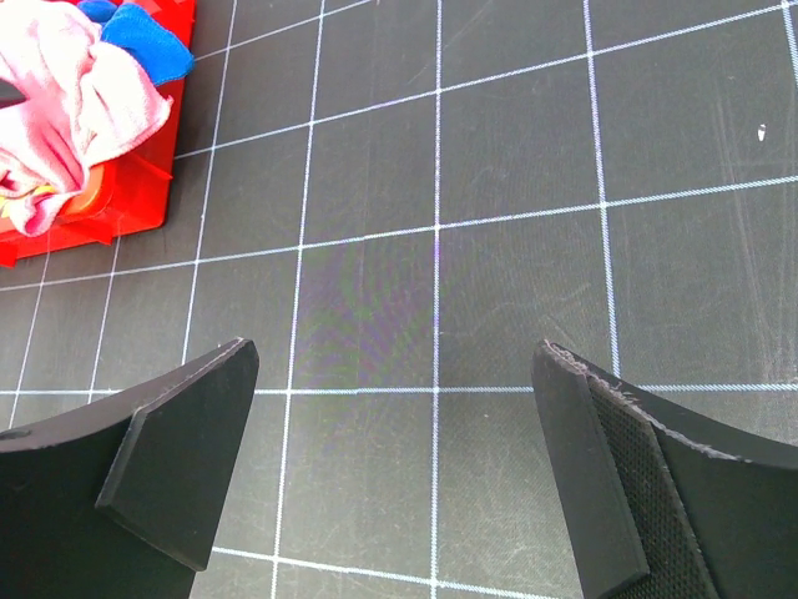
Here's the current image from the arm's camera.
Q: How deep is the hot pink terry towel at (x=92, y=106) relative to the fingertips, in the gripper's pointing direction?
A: Depth-wise, along the approach, the hot pink terry towel at (x=92, y=106) lies in front of the fingers by 0.261 metres.
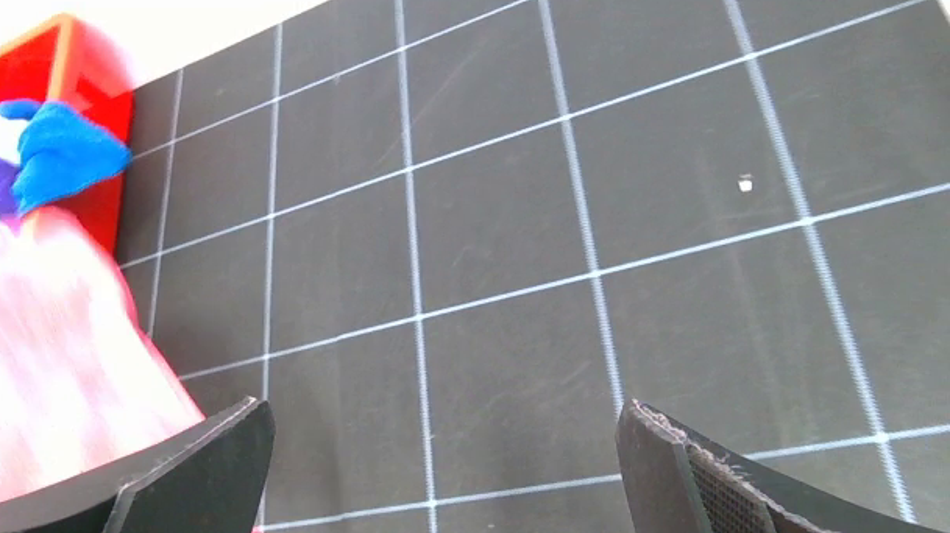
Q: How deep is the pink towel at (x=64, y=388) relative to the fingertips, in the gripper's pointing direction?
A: Depth-wise, along the approach, the pink towel at (x=64, y=388) lies in front of the fingers by 0.064 metres.
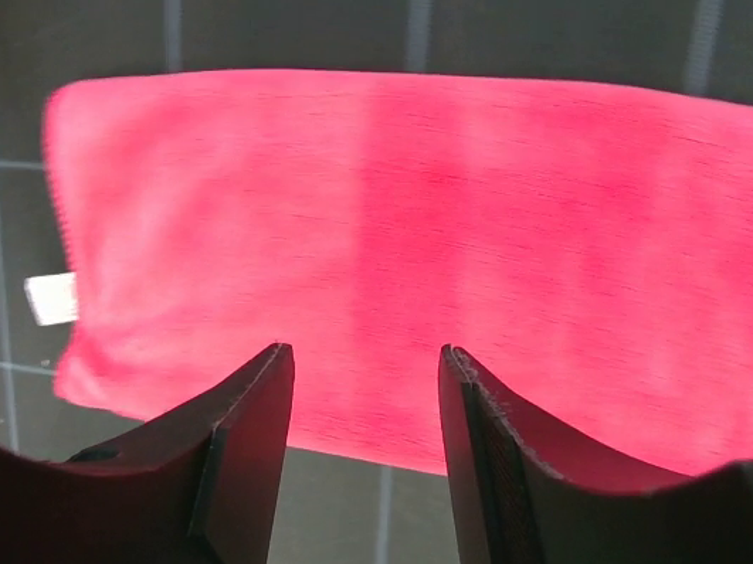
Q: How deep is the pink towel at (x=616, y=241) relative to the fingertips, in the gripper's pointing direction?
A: Depth-wise, along the approach, the pink towel at (x=616, y=241) lies in front of the fingers by 0.061 metres.
